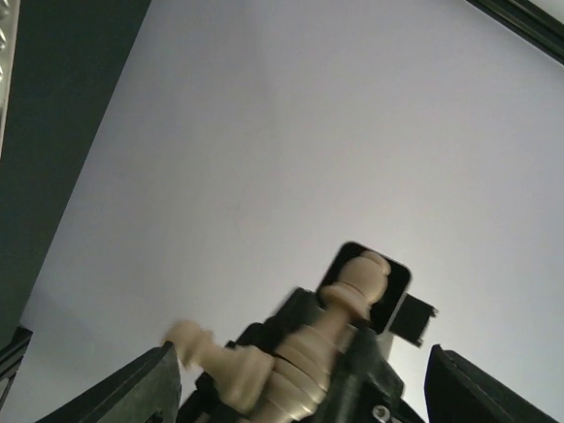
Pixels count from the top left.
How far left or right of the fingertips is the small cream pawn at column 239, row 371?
For the small cream pawn at column 239, row 371: 16 millimetres to the left.
